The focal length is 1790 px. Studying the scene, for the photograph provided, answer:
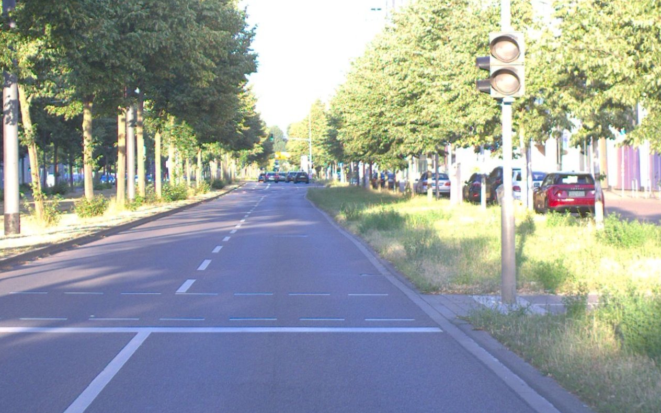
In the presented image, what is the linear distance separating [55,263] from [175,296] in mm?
7934

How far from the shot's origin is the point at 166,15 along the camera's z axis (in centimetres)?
5368

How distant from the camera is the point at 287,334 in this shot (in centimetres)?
1704

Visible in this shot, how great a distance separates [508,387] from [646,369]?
1.05 m

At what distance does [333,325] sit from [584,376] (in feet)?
18.7

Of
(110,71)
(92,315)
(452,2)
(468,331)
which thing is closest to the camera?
(468,331)

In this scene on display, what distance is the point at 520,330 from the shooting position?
16.6 metres

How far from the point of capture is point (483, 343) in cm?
1617

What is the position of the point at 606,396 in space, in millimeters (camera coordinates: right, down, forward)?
(1781, 1212, 11591)

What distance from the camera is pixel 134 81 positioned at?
52885 mm

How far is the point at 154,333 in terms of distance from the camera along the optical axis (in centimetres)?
1704

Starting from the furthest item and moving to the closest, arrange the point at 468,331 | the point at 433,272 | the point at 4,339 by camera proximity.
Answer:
1. the point at 433,272
2. the point at 468,331
3. the point at 4,339

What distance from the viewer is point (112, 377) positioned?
1329 centimetres

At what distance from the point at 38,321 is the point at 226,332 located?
227 centimetres

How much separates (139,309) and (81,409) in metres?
8.74

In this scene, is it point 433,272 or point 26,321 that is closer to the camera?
point 26,321

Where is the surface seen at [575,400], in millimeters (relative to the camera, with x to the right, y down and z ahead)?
(1587, 1251, 11669)

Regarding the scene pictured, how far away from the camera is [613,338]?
47.5ft

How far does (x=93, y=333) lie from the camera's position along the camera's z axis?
17.0 m

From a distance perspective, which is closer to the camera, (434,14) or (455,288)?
(455,288)

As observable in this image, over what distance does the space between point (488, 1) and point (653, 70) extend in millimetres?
30063

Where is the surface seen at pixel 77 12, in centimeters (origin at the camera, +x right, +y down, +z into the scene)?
(-478, -364, 3375)

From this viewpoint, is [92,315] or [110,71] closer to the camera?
[92,315]
